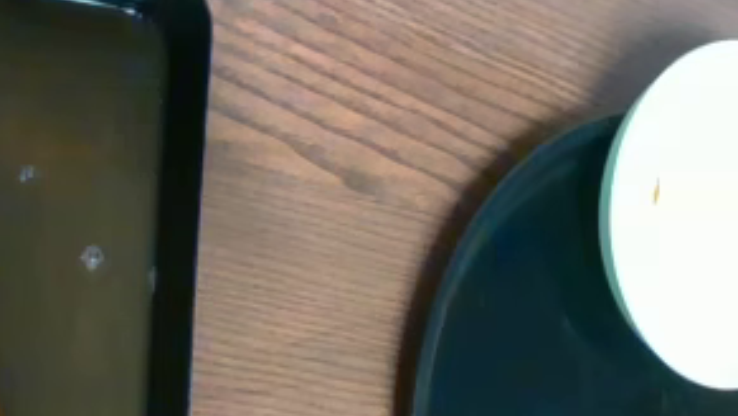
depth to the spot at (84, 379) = 303mm.
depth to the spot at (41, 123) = 316mm.
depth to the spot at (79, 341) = 305mm.
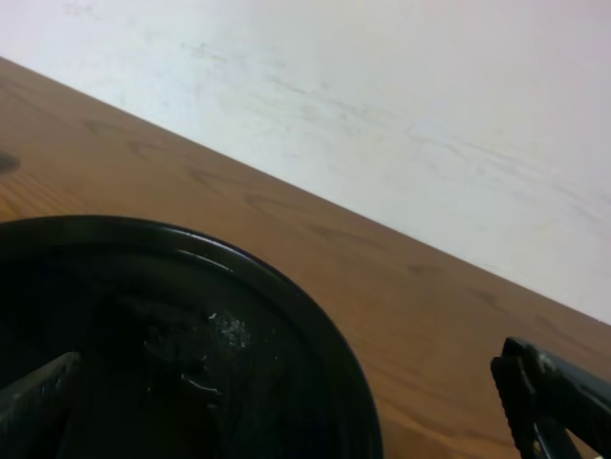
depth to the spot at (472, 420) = 346mm.
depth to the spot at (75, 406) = 89mm.
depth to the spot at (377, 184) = 616mm.
